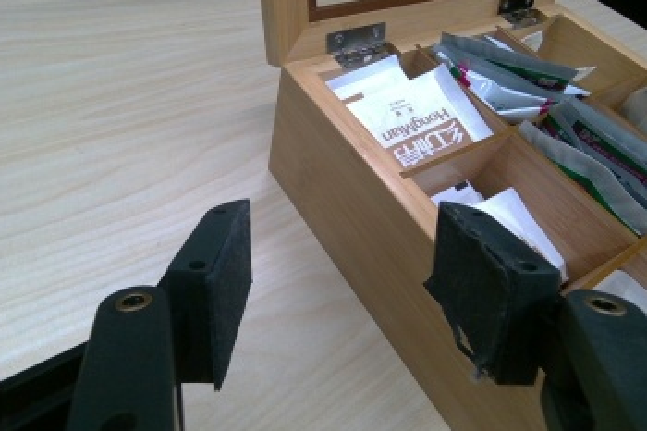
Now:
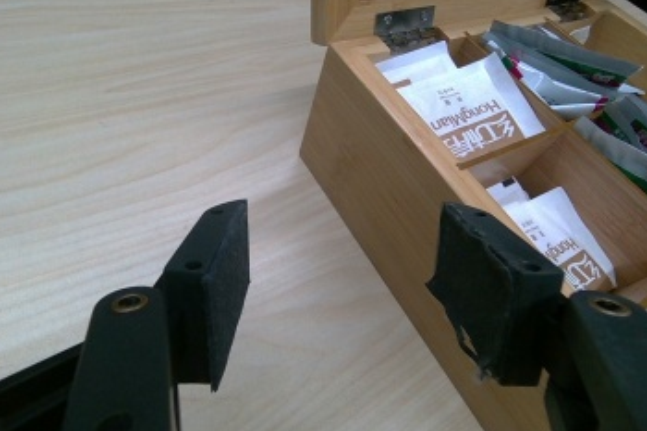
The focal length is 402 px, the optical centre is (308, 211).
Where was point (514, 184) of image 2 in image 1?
[467, 187]
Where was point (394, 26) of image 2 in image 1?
[346, 44]
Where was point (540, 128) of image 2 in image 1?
[489, 132]
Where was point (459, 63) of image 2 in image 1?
[411, 75]
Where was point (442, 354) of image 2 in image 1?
[405, 353]
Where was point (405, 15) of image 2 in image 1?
[356, 33]
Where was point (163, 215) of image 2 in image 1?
[137, 234]
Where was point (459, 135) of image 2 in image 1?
[409, 144]
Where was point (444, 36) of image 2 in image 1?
[396, 50]
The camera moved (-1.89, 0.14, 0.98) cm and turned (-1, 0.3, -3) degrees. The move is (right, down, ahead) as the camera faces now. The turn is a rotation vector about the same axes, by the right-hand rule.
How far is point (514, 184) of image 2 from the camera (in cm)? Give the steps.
Match in image 1: (467, 187)
Lens distortion: small
Without the rotation = (467, 187) rotated by (1, -0.3, 3) degrees = (466, 188)
Disparity in x = 466 − 514 = -48 px
Pixels from centre = 466 − 308 = 158 px
Depth = (focal length × move right − pixels from centre × move ahead) ÷ disparity = (402 × (-1.89) − 158 × 0.98) ÷ (-48) = (-759.78 − 154.84) ÷ (-48) = -914.62 ÷ (-48) = 19.1 cm
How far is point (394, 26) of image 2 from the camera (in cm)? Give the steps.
Match in image 1: (346, 44)
Lens distortion: small
Without the rotation = (346, 44) rotated by (1, -0.3, 3) degrees = (353, 38)
Disparity in x = 353 − 394 = -41 px
Pixels from centre = 353 − 308 = 45 px
Depth = (focal length × move right − pixels from centre × move ahead) ÷ disparity = (402 × (-1.89) − 45 × 0.98) ÷ (-41) = (-759.78 − 44.1) ÷ (-41) = -803.88 ÷ (-41) = 19.6 cm
